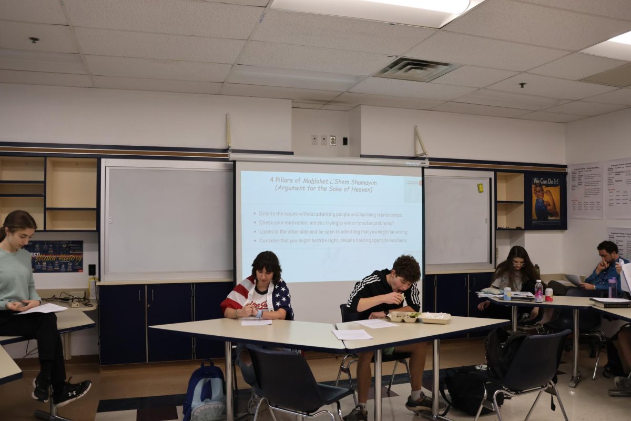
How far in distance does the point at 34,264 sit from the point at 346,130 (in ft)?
12.4

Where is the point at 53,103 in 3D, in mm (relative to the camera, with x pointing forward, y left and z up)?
(4961, 2637, 1079)

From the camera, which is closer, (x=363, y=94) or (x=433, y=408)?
(x=433, y=408)

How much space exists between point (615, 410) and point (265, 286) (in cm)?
300

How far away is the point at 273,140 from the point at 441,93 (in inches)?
75.2

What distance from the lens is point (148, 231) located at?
5.12 m

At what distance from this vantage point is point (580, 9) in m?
3.21

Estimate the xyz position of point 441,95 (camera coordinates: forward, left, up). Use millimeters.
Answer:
(5391, -1385, 1258)

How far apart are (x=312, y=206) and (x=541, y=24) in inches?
112

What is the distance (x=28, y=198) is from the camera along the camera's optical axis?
199 inches

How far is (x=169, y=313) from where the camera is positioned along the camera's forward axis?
5.11m

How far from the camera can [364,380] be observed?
364 cm

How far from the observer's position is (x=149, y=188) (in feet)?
16.9

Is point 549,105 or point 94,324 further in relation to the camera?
point 549,105

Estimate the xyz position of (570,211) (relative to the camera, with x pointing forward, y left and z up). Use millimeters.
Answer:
(6742, -3490, -18)

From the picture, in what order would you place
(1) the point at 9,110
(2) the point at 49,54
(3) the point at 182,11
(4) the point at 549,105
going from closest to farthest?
(3) the point at 182,11
(2) the point at 49,54
(1) the point at 9,110
(4) the point at 549,105

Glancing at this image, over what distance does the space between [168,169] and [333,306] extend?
2.32 meters

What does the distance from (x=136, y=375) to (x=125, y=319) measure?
566 millimetres

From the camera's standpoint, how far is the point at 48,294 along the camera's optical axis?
5.06 metres

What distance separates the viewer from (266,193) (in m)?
5.28

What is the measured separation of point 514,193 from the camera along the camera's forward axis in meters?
6.66

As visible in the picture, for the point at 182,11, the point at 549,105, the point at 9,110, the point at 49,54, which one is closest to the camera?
the point at 182,11

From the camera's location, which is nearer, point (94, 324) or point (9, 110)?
point (94, 324)
